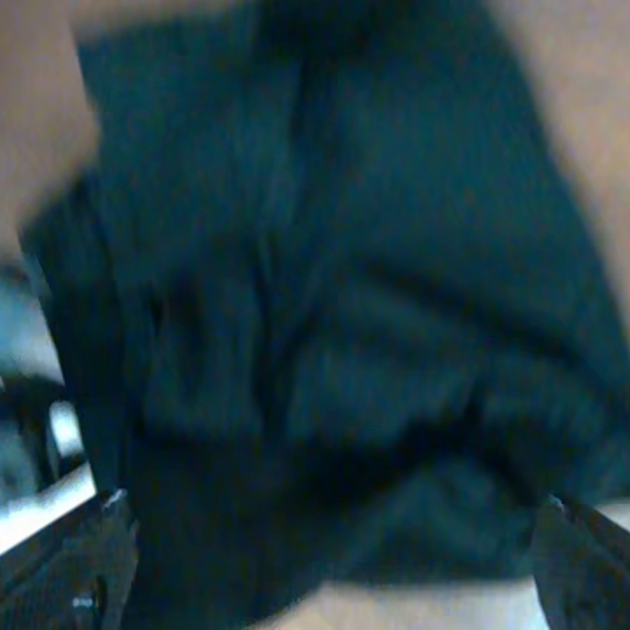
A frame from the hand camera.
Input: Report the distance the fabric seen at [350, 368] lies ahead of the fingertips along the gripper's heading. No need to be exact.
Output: about 20 cm
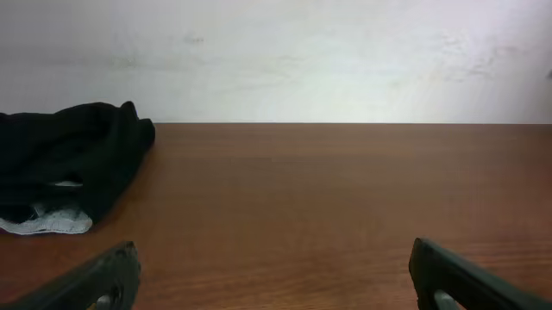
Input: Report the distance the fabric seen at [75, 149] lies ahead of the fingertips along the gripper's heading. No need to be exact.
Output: about 25 cm
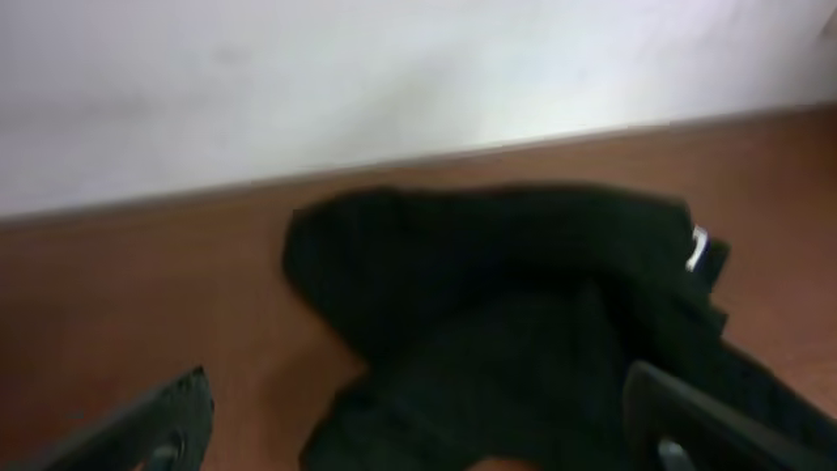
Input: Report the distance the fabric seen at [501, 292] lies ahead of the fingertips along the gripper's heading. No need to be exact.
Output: about 25 cm
